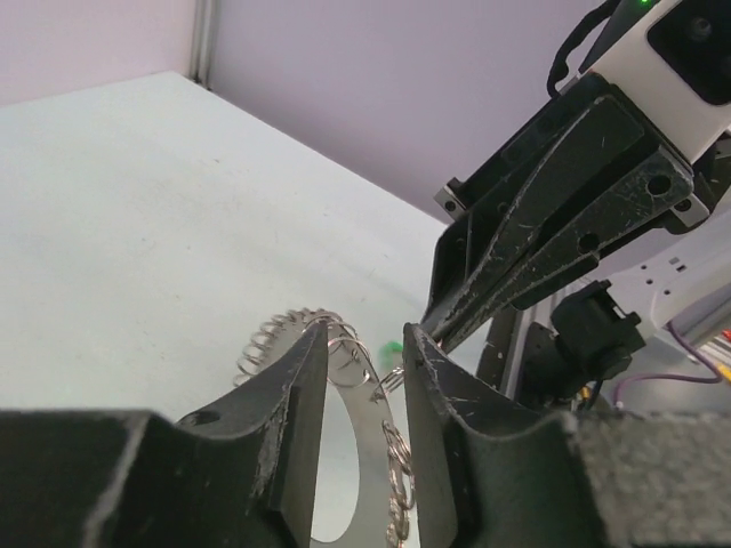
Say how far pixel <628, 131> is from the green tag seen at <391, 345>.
approx. 38.7 cm

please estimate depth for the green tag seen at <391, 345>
approx. 52.0 cm

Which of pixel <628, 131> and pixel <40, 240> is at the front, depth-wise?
pixel <628, 131>

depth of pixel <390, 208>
approx. 73.7 cm

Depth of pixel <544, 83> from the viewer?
approx. 66.1 cm

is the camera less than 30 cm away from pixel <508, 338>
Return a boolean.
false

